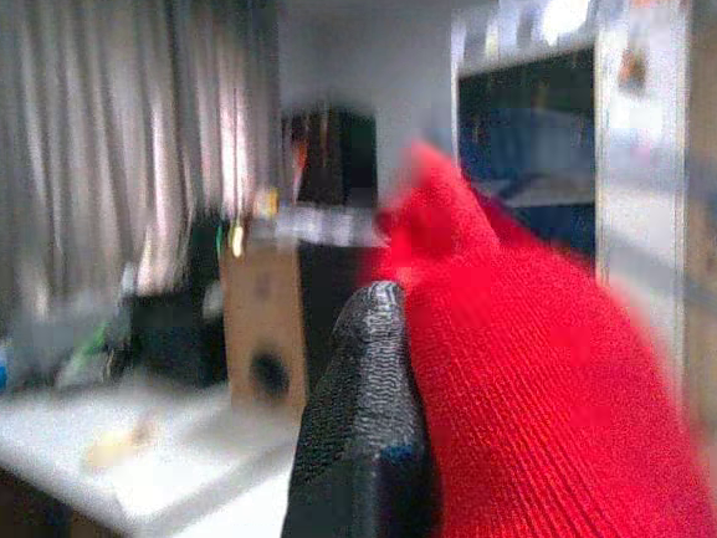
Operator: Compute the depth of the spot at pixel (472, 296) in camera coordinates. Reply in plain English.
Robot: The scene depth at the spot at pixel (472, 296) is 6.4 cm.
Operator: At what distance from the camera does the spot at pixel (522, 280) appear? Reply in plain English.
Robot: From where the picture was taken, the spot at pixel (522, 280) is about 6.5 cm away.
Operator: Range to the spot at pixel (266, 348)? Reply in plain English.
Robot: The spot at pixel (266, 348) has a depth from the camera of 95.9 cm.
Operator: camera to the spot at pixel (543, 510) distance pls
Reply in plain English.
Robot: From the lens, the spot at pixel (543, 510) is about 5.3 cm away.
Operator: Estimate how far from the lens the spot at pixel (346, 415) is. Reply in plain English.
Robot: The spot at pixel (346, 415) sits 6.2 cm from the camera.
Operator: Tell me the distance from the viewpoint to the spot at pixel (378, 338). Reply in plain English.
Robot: From the viewpoint of this photo, the spot at pixel (378, 338) is 6.8 cm away.
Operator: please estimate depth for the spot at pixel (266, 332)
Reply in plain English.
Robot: The distance between the lens and the spot at pixel (266, 332) is 95.3 cm.
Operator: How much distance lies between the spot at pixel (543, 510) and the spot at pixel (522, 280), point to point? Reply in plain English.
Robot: The actual distance between the spot at pixel (543, 510) and the spot at pixel (522, 280) is close to 2.7 cm.
